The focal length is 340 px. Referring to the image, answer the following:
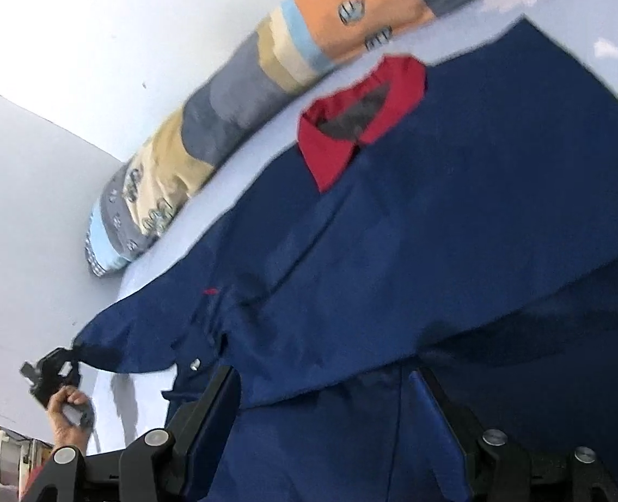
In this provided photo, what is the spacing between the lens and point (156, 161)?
24.97 inches

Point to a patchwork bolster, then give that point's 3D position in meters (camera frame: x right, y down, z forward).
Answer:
[258,75], at (-0.079, -0.275, 0.467)

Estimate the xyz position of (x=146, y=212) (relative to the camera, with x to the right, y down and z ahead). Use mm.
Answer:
(-370, -95, 699)

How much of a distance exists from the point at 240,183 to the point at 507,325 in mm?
458

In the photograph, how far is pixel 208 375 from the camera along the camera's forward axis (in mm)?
323

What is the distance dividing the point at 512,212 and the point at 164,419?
0.458 meters

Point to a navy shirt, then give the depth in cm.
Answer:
(449,238), 19.8 cm

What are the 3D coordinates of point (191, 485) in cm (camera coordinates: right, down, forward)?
(-2.8, 5.3, 6.0)

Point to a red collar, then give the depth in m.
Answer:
(362, 118), 0.333 m

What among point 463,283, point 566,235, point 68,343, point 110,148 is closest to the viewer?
point 566,235

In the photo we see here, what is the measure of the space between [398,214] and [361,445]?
0.162 metres

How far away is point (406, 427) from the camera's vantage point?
0.159 m

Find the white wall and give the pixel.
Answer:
[13,184]

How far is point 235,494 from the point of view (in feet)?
0.719

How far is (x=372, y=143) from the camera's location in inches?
11.78

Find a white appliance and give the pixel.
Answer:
(2, 472)

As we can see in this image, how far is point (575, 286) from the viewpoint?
0.126m

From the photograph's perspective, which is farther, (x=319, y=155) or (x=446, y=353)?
(x=319, y=155)

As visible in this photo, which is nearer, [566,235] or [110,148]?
[566,235]

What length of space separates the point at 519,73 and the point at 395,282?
205 millimetres

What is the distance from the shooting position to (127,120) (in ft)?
3.385

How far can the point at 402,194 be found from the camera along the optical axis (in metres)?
0.248
